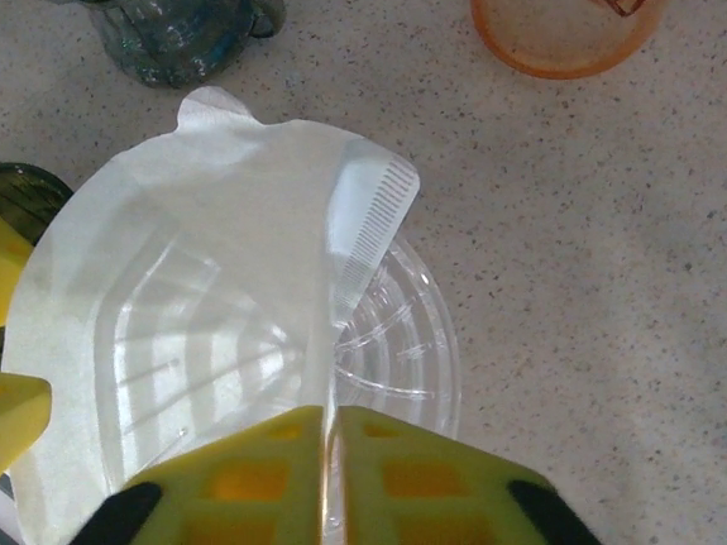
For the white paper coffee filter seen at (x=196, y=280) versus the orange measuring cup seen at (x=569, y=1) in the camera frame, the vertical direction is down.
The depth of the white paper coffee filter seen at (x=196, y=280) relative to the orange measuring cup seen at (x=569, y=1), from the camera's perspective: closer.
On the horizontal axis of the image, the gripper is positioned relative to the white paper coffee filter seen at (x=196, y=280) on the right.
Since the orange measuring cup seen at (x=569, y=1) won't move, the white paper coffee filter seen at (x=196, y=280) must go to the right in the image to meet it.
